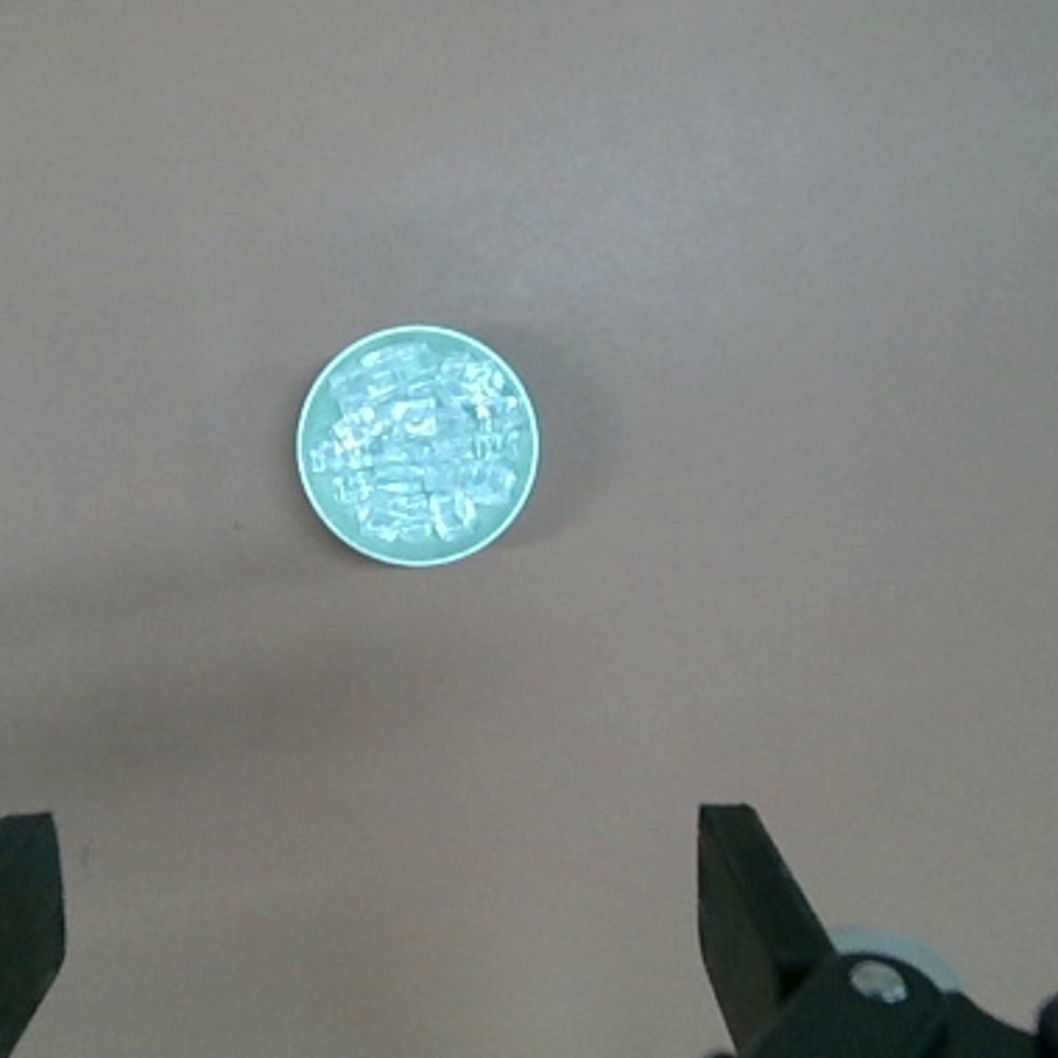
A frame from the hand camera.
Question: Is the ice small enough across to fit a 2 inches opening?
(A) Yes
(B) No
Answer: (B) No

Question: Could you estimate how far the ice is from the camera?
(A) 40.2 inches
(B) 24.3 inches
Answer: (B) 24.3 inches

